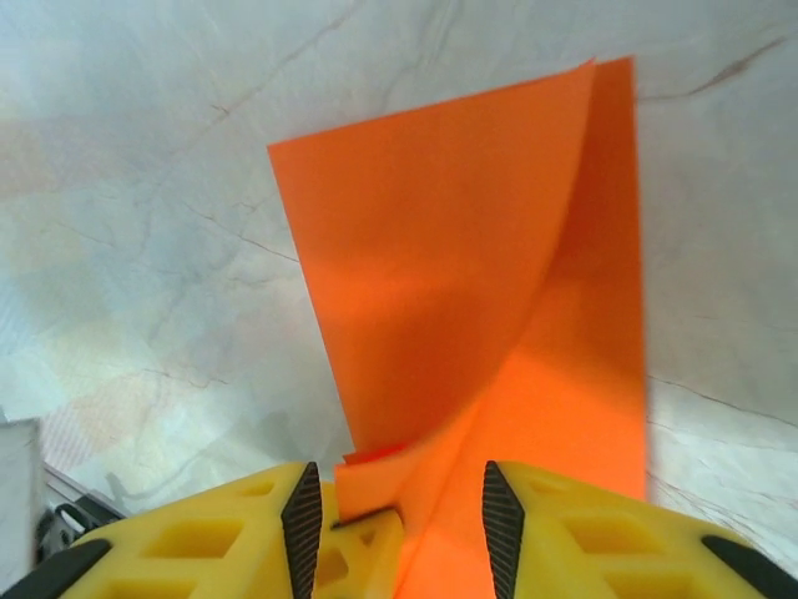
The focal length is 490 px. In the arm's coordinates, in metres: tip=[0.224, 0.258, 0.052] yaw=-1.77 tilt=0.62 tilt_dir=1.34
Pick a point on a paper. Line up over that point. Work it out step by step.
Paper: at (466, 237)
Going straight down, the gripper lands at: (496, 380)
Error right in the image ≈ -0.010 m
Error up in the image ≈ 0.036 m
Image right, in the arm's axes = (cos(yaw), sin(yaw)) = (cos(-1.77), sin(-1.77)) = (-0.198, -0.980)
Image up, in the arm's axes = (-sin(yaw), cos(yaw)) = (0.980, -0.198)
Move = error right × image right + error up × image up = -0.010 × (-0.198, -0.980) + 0.036 × (0.980, -0.198) = (0.037, 0.003) m
New position = tip + move = (0.224, 0.258) + (0.037, 0.003) = (0.261, 0.261) m
Distance to move = √(0.037² + 0.003²) = 0.037 m
Lined up before moving (within 0.02 m)? 0.037 ≥ 0.02, so no
